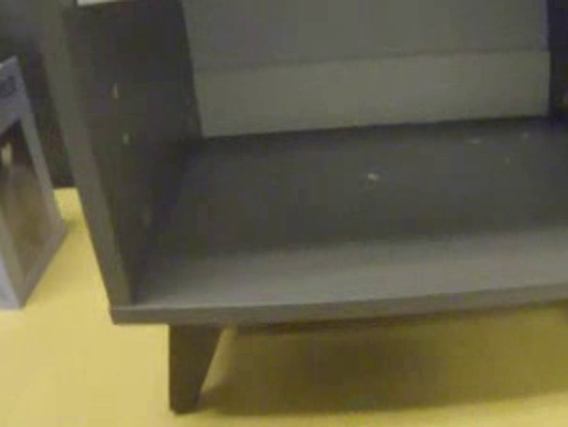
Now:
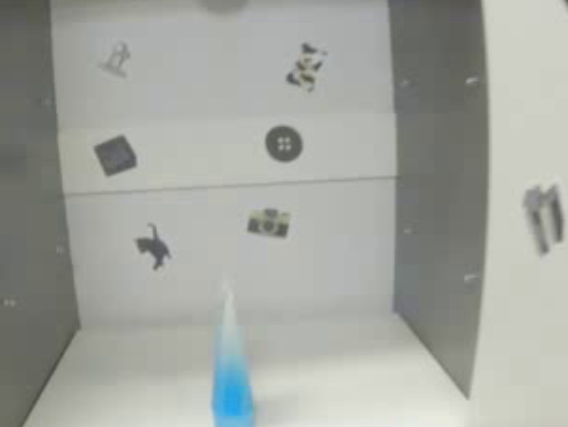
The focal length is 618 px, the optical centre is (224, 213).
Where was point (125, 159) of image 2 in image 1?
out of view
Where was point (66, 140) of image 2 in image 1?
out of view
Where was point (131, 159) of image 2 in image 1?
out of view
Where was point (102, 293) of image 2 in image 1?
out of view
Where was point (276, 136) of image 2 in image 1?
out of view
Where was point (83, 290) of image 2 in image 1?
out of view
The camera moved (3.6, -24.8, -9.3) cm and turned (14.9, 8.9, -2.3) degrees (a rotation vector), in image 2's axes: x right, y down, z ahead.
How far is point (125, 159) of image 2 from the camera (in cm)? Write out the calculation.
Match in image 1: out of view, so can't triangulate
Estimated depth ≈ 60.8 cm
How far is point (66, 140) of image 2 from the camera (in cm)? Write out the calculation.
Match in image 1: out of view, so can't triangulate
Estimated depth ≈ 60.3 cm
